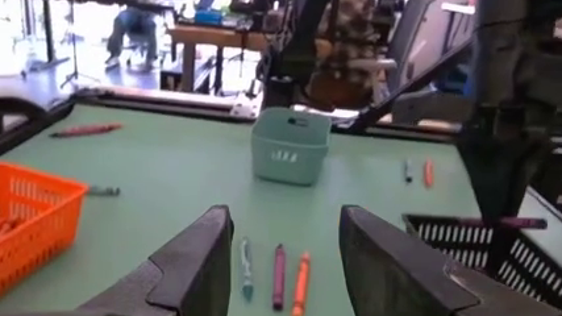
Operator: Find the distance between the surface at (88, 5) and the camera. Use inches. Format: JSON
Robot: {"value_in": 129.0}
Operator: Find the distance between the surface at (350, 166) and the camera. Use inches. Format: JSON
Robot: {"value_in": 27.7}
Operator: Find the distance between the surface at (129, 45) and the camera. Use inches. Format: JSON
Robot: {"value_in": 131.8}
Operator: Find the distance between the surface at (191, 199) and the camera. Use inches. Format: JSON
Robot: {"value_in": 21.2}
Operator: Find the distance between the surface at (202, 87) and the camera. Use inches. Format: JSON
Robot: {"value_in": 99.1}
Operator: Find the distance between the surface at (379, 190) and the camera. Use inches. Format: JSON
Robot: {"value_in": 25.0}
